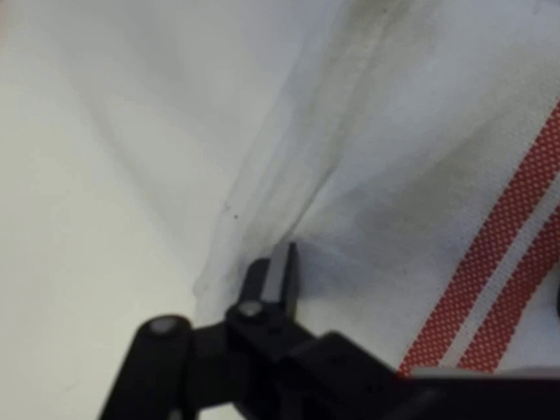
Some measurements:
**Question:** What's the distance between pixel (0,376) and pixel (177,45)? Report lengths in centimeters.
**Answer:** 17 centimeters

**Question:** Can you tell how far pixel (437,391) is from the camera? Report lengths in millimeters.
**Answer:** 82 millimeters

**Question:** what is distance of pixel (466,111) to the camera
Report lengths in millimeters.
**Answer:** 149 millimeters

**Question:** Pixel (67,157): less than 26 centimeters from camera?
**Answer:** yes

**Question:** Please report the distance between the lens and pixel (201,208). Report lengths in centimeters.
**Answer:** 19 centimeters

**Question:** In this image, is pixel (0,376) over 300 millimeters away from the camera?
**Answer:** no

